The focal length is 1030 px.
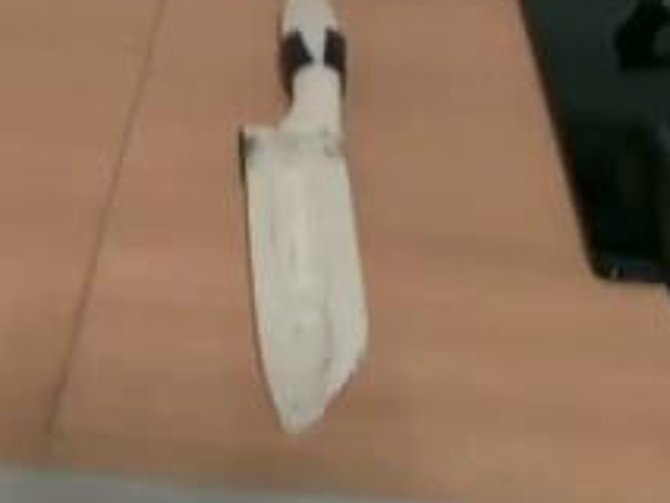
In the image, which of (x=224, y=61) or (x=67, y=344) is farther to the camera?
(x=224, y=61)

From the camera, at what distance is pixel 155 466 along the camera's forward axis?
34.4 cm

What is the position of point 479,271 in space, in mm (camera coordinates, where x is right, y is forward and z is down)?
(54, 410, 7)

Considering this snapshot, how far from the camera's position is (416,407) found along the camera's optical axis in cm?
36.7

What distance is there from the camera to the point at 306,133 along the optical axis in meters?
0.435

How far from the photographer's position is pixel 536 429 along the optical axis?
1.202 ft

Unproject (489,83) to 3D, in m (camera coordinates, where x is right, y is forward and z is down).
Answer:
(0.070, 0.492, -0.079)

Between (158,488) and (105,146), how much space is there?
156mm

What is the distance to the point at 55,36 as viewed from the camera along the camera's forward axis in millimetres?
486

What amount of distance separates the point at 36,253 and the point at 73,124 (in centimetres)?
7.9

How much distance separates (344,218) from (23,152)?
0.459 ft

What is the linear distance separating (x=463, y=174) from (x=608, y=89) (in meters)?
0.096

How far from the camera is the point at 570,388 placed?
14.92 inches

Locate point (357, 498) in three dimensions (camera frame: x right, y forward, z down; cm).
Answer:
(0.6, 34.9, 8.0)

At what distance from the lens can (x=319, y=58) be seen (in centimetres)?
47.3

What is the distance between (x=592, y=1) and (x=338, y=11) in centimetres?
13.3

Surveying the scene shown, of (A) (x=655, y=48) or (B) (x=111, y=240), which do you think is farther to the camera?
(A) (x=655, y=48)

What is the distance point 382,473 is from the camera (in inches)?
13.87

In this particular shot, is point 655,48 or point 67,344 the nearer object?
point 67,344

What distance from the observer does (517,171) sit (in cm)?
45.2

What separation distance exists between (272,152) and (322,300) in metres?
0.075
